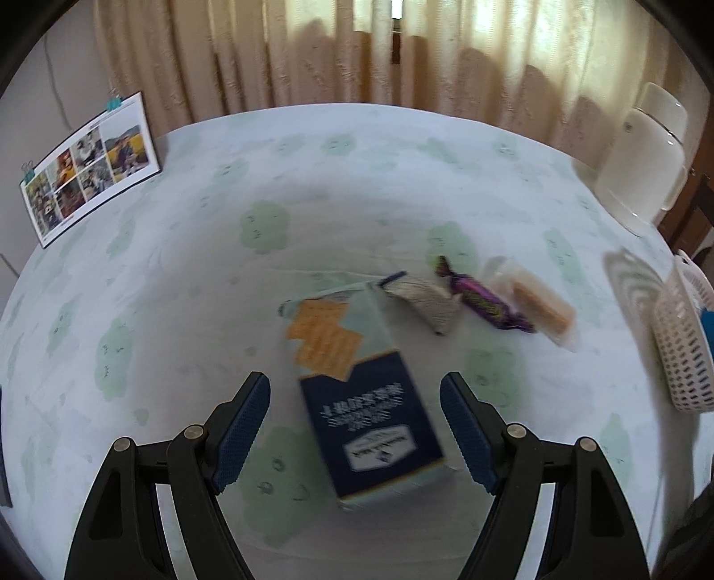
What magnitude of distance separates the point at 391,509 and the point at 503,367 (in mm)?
103

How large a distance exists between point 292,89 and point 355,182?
0.658 metres

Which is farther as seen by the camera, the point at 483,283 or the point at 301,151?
the point at 301,151

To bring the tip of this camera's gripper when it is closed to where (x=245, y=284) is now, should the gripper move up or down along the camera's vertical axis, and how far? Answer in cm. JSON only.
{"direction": "up", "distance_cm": 4.8}

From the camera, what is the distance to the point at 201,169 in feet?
0.928

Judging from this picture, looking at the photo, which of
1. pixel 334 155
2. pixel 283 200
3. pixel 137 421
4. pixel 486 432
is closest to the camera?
pixel 486 432

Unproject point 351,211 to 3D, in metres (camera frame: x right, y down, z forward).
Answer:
(-0.003, -0.077, 0.223)

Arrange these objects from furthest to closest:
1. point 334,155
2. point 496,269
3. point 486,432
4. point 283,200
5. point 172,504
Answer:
point 334,155
point 283,200
point 496,269
point 172,504
point 486,432

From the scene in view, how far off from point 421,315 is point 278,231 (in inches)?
5.07

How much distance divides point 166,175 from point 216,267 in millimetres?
241

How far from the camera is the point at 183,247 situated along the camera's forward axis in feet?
0.668

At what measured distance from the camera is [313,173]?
0.258 m

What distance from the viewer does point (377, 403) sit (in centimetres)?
12.1

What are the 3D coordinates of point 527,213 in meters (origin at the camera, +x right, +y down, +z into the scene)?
(0.178, -0.093, 0.233)

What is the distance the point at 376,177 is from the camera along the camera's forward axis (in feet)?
0.834

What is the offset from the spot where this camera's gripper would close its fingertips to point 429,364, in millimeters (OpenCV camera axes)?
(42, 0, 19)

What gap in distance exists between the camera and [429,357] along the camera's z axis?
5.96 inches

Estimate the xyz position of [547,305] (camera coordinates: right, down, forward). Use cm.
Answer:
(12.8, 0.2, 15.1)

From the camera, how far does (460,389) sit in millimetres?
95

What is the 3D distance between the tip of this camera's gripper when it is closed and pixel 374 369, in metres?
0.010

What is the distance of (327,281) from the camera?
181mm

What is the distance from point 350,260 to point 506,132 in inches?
13.74

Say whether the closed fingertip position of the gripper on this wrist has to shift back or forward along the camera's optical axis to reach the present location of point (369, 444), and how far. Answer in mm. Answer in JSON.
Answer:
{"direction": "back", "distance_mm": 21}

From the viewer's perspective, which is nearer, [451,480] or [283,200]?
[451,480]

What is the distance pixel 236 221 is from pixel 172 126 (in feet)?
2.963

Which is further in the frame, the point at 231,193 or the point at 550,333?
the point at 231,193

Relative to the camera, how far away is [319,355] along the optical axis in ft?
0.441
